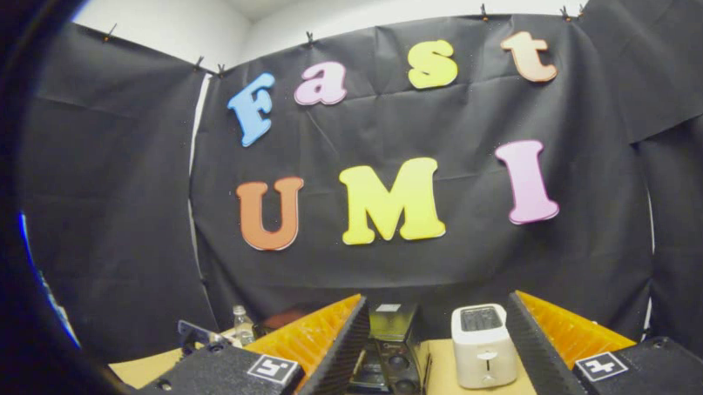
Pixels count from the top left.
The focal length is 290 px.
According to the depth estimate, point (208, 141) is 122 cm from the camera.
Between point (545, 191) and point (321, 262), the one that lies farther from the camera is point (321, 262).
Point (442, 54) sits 93 cm from the camera.
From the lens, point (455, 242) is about 81 cm away.
